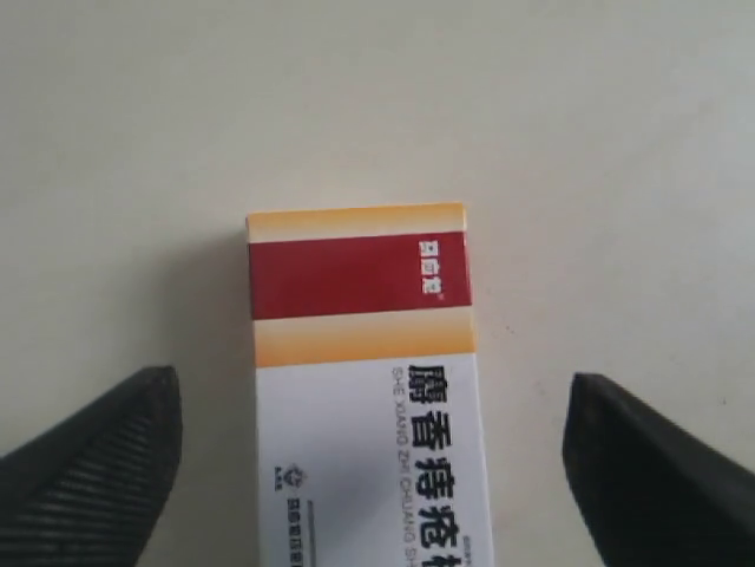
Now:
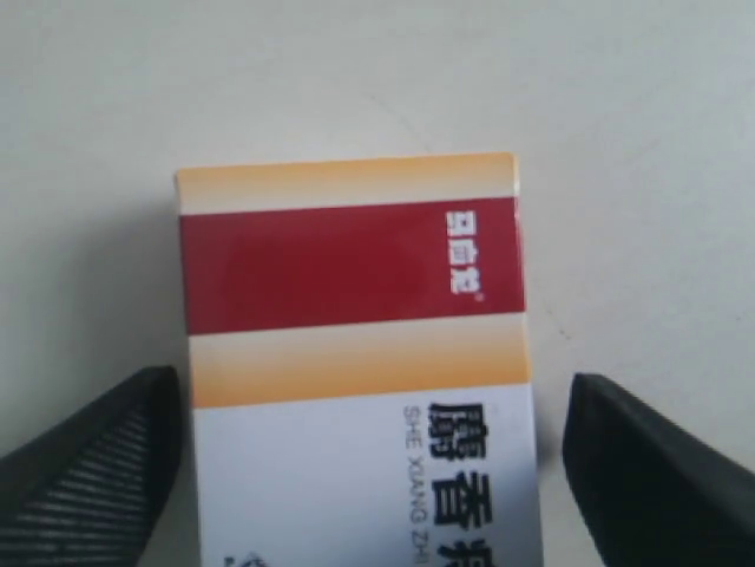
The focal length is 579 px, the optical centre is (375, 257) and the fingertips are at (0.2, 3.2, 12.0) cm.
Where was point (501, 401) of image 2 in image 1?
[456, 364]
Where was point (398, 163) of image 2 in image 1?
[387, 210]
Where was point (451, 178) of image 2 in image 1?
[421, 219]
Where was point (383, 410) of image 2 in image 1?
[379, 370]
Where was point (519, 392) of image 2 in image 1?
[467, 358]
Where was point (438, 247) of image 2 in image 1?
[414, 264]
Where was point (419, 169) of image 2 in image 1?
[401, 213]
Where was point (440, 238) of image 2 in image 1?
[415, 257]
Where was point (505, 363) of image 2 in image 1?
[458, 339]
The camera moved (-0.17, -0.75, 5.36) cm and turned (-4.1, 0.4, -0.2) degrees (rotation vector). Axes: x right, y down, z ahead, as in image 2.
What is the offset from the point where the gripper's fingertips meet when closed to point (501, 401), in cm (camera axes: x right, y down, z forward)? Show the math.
Match in image 1: (456, 364)
Lens distortion: small
Corrected for the turn = (456, 364) rotated by (4.1, -0.4, 0.2) degrees = (451, 322)
Shift in y = 322 - 401 = -79 px
Pixels from centre = 322 - 257 = 65 px
Depth = (focal length × move down - pixels from centre × move ahead) / shift = (579 × (-0.75) - 65 × 5.36) / (-79) = (-434.25 - 348.4) / (-79) = -782.65 / (-79) = 9.9 cm
Right of the camera = (x - centre x) × depth / focal length = (501 - 375) × 9.9 / 579 = 2.2 cm
Down from the camera = (y - centre y) × depth / focal length = (401 - 257) × 9.9 / 579 = 2.5 cm
From the fingertips = (right, down, depth) - fingertips = (2.2, 2.5, 9.9) - (0.2, 3.2, 12.0) = (2.0, -0.7, -2.1) cm
Between the fingers? maybe
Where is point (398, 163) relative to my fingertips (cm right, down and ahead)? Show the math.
Match in image 1: (387, 210)
Lens distortion: small
Corrected for the turn = (387, 210) rotated by (4.1, -0.4, 0.2) degrees = (383, 168)
Shift in x = 383 - 398 = -15 px
Pixels from centre = 383 - 375 = 8 px
Depth = (focal length × move right - pixels from centre × move ahead) / shift = (579 × (-0.17) - 8 × 5.36) / (-15) = (-98.43 - 42.88) / (-15) = -141.31 / (-15) = 9.4 cm
Right of the camera = (x - centre x) × depth / focal length = (398 - 375) × 9.4 / 579 = 0.4 cm
Down from the camera = (y - centre y) × depth / focal length = (163 - 257) × 9.4 / 579 = -1.5 cm
From the fingertips = (right, down, depth) - fingertips = (0.4, -1.5, 9.4) - (0.2, 3.2, 12.0) = (0.2, -4.7, -2.6) cm
Between the fingers? no
